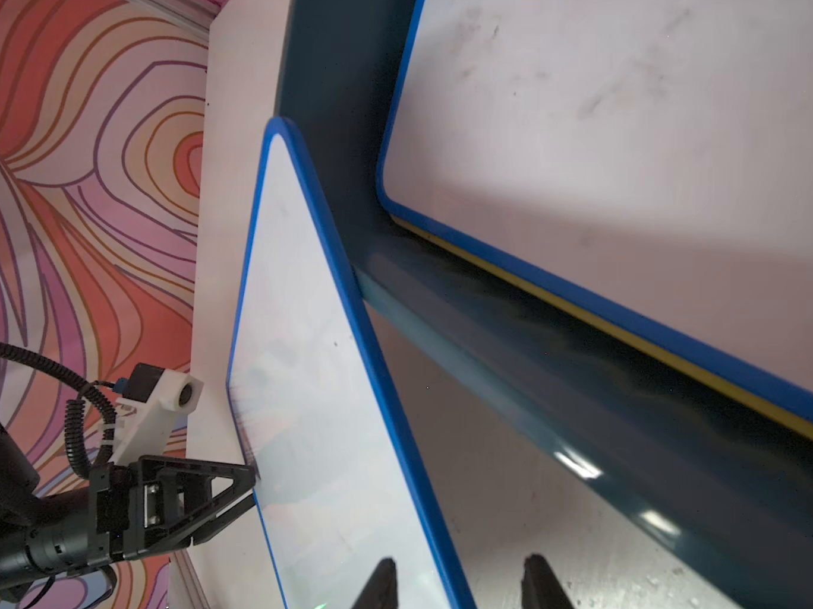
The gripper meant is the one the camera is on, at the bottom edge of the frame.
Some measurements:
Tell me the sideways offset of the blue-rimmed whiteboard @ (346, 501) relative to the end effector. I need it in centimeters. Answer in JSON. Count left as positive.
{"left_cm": 5.0}
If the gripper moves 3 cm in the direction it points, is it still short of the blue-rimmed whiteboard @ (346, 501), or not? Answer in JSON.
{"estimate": true}
